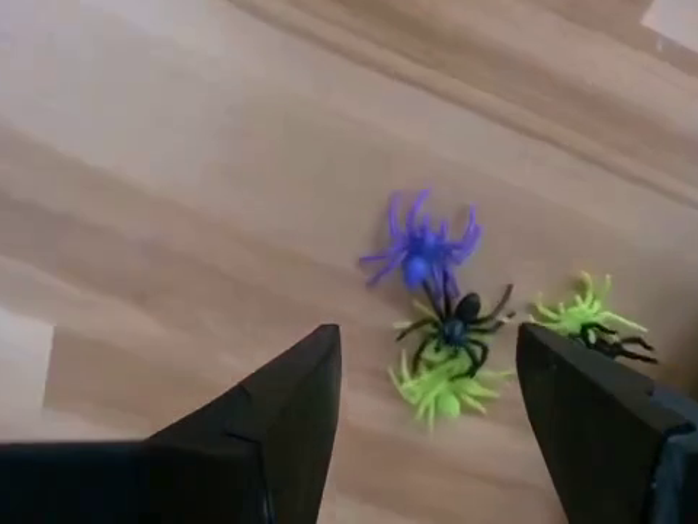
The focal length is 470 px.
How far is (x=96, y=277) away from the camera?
142mm

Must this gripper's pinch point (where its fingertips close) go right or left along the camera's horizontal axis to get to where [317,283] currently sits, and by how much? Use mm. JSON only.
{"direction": "left", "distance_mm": 29}

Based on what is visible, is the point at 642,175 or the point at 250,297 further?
the point at 250,297

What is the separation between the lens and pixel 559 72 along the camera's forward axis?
4.21 inches

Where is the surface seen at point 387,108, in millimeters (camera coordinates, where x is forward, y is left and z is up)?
(115, -10, 37)

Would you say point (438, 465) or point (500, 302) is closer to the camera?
point (500, 302)

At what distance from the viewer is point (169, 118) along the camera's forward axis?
0.399 ft

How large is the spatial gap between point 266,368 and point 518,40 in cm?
9.1

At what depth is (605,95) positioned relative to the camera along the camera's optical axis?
107 millimetres

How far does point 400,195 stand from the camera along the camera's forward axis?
0.12 metres

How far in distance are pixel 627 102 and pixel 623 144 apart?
0.01 m

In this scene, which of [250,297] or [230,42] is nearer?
[230,42]

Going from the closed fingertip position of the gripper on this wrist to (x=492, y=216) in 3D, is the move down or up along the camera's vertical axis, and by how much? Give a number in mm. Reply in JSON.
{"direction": "up", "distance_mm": 31}

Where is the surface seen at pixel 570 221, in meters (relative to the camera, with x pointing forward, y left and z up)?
(0.120, -0.059, 0.011)

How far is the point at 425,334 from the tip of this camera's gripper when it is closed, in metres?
0.03

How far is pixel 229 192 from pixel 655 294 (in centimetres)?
12.1

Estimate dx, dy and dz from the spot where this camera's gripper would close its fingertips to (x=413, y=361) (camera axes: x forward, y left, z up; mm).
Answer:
(33, 1, -12)

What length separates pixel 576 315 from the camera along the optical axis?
0.421 ft

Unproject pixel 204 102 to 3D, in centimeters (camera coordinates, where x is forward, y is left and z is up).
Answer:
(11.9, 3.5, 3.9)

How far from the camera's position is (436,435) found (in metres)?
0.15

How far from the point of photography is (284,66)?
0.373ft

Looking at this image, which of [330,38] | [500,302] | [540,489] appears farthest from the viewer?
[540,489]

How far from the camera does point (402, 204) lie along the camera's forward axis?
0.12 metres

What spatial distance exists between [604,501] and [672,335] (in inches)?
3.30

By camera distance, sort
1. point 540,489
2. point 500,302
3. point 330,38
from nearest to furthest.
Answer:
point 330,38
point 500,302
point 540,489

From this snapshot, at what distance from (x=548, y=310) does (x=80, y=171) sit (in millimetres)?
132
